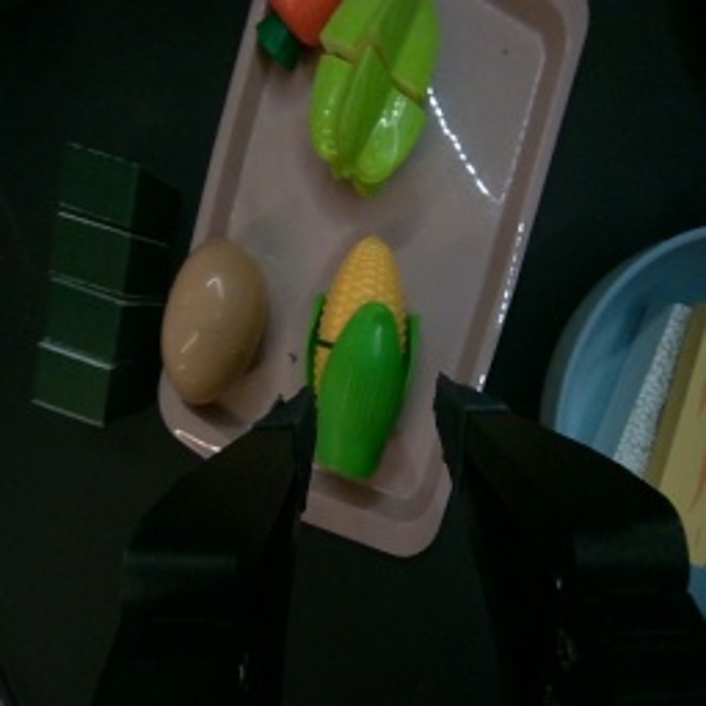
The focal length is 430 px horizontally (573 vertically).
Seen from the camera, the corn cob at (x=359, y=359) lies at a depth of nineteen centimetres.
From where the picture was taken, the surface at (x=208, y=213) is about twenty-four centimetres away.
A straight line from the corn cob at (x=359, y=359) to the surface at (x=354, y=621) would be thirteen centimetres long.
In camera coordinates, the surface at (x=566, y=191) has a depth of twenty-four centimetres.
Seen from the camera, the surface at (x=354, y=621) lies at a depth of twenty-five centimetres.
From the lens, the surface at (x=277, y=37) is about twenty-three centimetres away.
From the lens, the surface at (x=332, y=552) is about twenty-five centimetres away.
